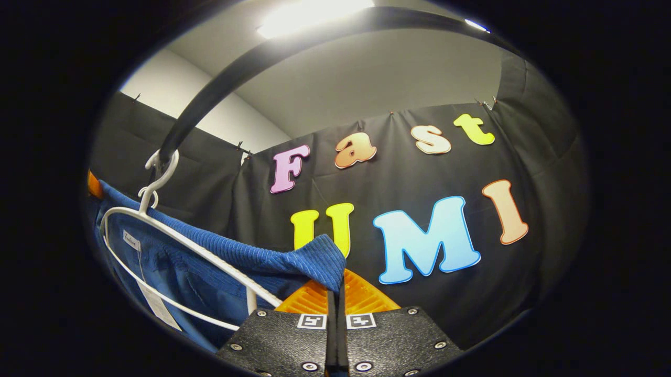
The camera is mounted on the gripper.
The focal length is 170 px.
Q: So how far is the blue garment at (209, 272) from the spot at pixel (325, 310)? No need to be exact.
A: about 14 cm
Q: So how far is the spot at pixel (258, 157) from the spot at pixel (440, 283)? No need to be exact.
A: about 127 cm
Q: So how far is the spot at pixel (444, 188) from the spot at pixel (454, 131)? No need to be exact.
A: about 37 cm
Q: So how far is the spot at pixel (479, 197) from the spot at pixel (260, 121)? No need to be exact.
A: about 255 cm
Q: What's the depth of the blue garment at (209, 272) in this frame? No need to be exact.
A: about 12 cm
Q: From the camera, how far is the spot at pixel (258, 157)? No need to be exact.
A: about 107 cm
